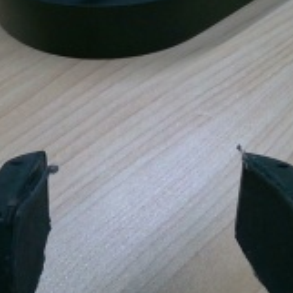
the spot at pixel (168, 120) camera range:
18.2 cm
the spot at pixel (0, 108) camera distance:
18.5 cm
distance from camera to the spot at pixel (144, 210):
15.2 cm
